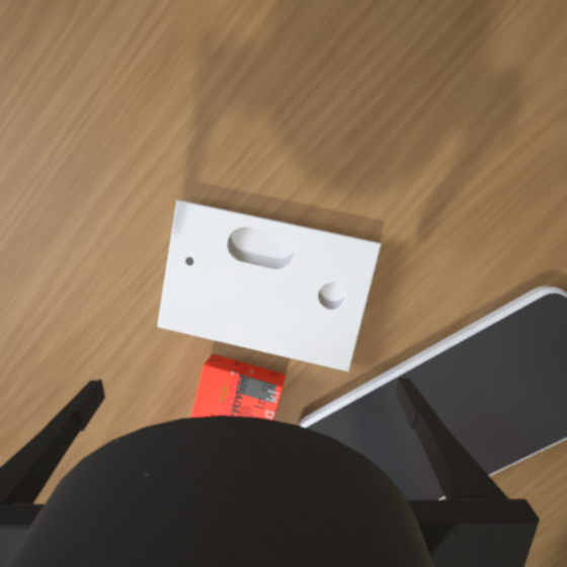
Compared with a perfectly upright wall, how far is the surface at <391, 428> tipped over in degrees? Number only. 90
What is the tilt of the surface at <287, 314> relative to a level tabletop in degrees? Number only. 0
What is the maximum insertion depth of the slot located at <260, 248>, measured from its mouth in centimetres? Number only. 0.4
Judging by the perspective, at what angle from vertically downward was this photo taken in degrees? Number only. 11
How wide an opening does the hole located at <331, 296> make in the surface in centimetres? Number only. 1.3
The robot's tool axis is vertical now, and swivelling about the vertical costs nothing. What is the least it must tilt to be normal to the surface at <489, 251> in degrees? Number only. 0
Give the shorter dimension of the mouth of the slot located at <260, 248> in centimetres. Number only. 1.7
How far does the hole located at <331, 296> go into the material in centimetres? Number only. 0.3
